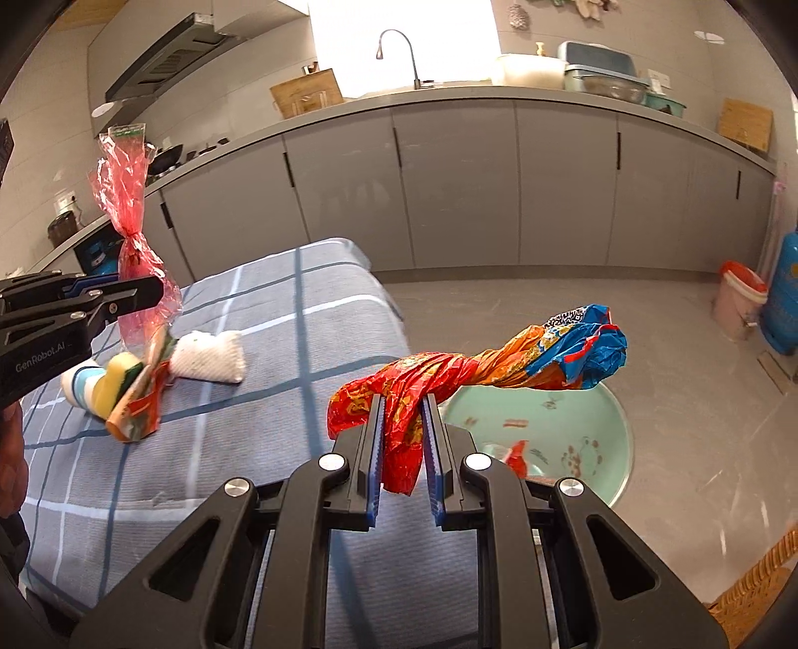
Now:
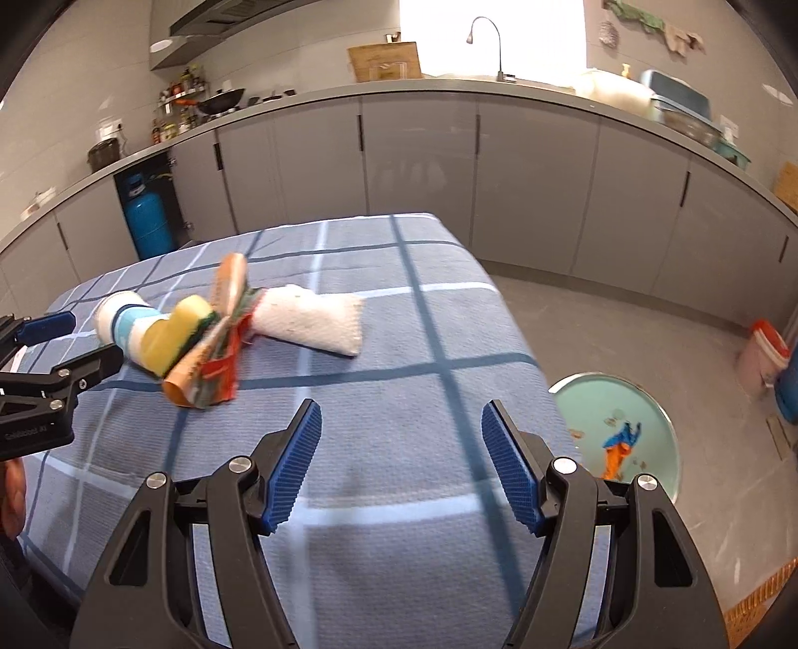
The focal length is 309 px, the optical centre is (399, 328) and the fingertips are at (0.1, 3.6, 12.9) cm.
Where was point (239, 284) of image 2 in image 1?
[160, 338]
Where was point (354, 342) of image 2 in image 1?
[236, 370]
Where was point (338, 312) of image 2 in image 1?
[222, 347]
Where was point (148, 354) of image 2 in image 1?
[97, 404]
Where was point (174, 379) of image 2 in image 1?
[112, 419]
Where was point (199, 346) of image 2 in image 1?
[128, 392]
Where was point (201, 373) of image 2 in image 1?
[130, 412]
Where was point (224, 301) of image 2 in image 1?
[147, 353]
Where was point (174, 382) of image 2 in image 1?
[112, 422]
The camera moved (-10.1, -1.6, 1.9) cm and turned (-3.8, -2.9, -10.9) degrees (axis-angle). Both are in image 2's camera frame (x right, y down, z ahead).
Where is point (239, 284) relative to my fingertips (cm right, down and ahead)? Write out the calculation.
In image 1: (160, 338)
Lens distortion: too large to triangulate
Estimated depth ≈ 25.9 cm
Right of the camera ≈ -15.0 cm
Down from the camera ≈ -4.1 cm
Offset = (right, down, depth) - fingertips = (-15.0, -4.1, 25.9) - (0.1, 3.6, 12.9) = (-15.1, -7.7, 13.0) cm
Between the fingers? no
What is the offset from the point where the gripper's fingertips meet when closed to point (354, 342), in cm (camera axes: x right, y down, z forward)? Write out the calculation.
In image 1: (236, 370)
Lens distortion: too large to triangulate
Estimated depth ≈ 23.4 cm
Right of the camera = (x - centre x) · depth / focal length = (354 - 399) · 23.4 / 309 = -3.4 cm
Down from the camera = (y - centre y) · depth / focal length = (342 - 328) · 23.4 / 309 = 1.1 cm
Offset = (right, down, depth) - fingertips = (-3.4, 1.1, 23.4) - (0.1, 3.6, 12.9) = (-3.5, -2.5, 10.5) cm
Between the fingers? no
